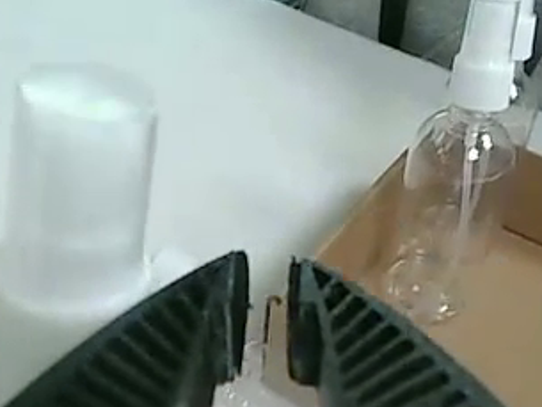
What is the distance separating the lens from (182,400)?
0.334ft

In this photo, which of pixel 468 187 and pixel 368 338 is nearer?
pixel 368 338

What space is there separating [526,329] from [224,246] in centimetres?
14.1

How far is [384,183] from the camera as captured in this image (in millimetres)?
345

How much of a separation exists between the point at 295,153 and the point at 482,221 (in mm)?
136

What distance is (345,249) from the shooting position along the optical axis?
0.331m

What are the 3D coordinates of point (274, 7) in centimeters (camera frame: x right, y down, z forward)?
(0.2, -13.7, 55.3)

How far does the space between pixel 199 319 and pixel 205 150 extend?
32.3 cm

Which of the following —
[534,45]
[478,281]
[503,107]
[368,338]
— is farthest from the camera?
[534,45]

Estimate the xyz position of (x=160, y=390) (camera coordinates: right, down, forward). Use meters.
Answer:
(-0.013, 0.023, 0.100)

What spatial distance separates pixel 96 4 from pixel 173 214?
0.699ft

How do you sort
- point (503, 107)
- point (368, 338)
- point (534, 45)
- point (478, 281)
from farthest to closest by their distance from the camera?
point (534, 45) > point (478, 281) > point (503, 107) > point (368, 338)

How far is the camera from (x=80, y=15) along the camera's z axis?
20.76 inches

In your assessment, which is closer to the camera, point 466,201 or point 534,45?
point 466,201

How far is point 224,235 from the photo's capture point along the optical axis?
386 millimetres

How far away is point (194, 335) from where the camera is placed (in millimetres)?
111

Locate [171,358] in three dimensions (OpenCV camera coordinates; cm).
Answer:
(-1.3, 2.0, 10.6)

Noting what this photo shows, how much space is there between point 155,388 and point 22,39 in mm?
444

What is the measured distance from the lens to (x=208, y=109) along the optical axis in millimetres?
461

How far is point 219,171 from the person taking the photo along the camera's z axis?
1.381 feet

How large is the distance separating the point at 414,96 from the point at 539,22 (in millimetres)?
89

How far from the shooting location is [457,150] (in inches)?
11.88
